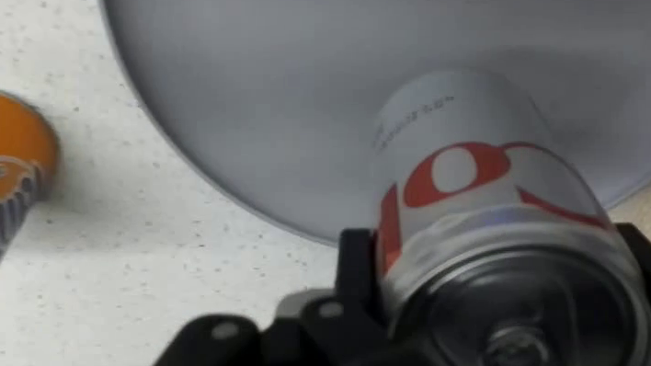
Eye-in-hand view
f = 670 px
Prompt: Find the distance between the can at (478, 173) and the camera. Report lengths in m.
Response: 0.151m

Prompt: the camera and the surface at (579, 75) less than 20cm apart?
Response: No

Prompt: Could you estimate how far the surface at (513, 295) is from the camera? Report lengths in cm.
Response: 13.4cm

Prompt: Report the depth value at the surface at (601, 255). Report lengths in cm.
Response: 12.9cm

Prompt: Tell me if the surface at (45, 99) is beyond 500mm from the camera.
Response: No

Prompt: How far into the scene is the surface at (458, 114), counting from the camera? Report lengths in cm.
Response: 17.8cm

